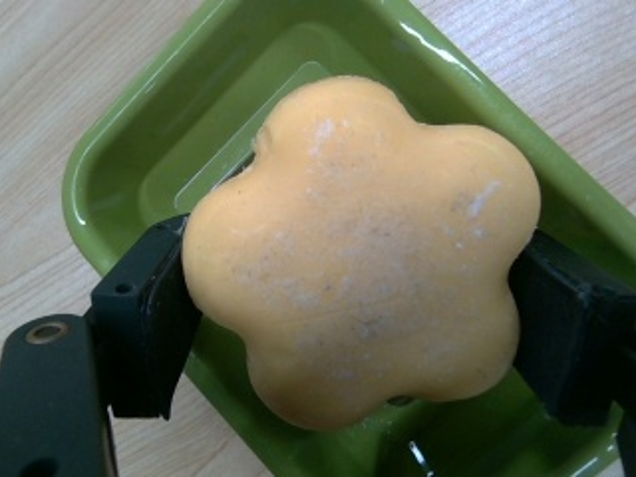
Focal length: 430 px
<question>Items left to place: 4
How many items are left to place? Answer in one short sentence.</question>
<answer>There are 4 items left to place.</answer>
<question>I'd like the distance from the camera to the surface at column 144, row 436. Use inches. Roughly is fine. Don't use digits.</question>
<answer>Five inches.</answer>
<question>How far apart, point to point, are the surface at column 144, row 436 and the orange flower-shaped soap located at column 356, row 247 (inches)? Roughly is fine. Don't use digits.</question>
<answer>Four inches.</answer>
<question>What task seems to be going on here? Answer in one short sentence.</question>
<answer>The gripper seems to be picking up an object from a green dish or placing it there.</answer>
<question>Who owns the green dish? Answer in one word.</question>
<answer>Unknown</answer>
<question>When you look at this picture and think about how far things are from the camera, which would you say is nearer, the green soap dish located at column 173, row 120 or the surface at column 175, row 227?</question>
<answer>The surface at column 175, row 227.</answer>
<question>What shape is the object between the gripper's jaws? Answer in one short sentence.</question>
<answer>It is shaped like a flower with five rounded petals.</answer>
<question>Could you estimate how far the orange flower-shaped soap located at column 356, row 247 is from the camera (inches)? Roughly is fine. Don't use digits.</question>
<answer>Three inches.</answer>
